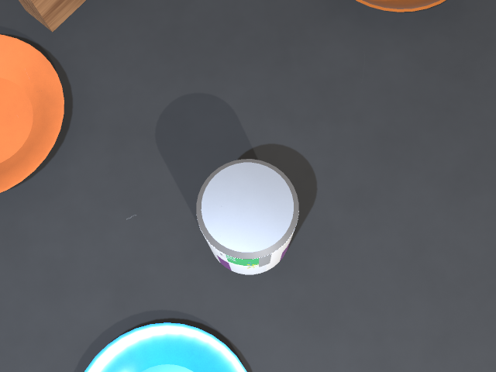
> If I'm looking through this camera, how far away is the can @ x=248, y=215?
about 14.7 inches
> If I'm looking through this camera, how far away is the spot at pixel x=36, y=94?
about 20.2 inches
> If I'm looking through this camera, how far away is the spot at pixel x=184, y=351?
about 17.5 inches
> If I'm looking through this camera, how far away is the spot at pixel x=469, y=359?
about 17.7 inches
